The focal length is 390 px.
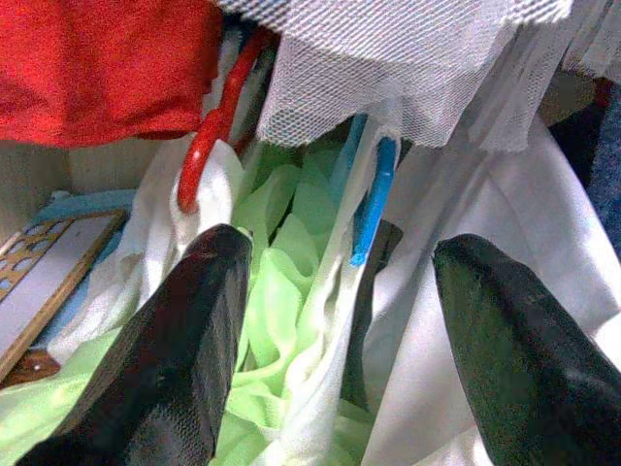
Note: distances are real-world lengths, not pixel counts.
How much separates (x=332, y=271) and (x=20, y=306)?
44.8cm

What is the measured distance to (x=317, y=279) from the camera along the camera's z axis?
0.693 feet

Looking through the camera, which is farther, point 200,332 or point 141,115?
point 141,115

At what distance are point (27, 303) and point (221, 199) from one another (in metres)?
0.46

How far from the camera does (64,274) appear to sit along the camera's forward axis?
0.49 meters

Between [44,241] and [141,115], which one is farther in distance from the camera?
[44,241]

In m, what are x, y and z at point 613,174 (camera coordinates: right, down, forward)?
(0.124, -0.023, 0.159)

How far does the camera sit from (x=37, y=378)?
1.346 ft

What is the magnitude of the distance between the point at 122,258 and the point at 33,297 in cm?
28.4

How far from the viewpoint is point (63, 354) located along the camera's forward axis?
0.40 metres

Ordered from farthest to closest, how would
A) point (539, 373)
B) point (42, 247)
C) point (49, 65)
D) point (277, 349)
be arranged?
1. point (42, 247)
2. point (277, 349)
3. point (49, 65)
4. point (539, 373)

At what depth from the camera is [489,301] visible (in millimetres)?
72

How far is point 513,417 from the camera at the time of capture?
6.5cm

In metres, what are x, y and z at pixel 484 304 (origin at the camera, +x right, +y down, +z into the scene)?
(0.033, 0.014, 0.074)

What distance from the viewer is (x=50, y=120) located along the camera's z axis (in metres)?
0.09

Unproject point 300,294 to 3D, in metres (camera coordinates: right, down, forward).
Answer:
(-0.005, 0.036, 0.217)

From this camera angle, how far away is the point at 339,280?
0.21 meters

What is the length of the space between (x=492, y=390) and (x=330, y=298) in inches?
5.57

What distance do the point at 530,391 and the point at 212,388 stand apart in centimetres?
5.2

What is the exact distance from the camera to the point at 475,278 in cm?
7.8

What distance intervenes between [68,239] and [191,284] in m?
0.56

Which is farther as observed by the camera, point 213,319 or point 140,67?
point 140,67

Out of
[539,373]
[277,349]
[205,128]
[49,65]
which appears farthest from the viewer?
[277,349]
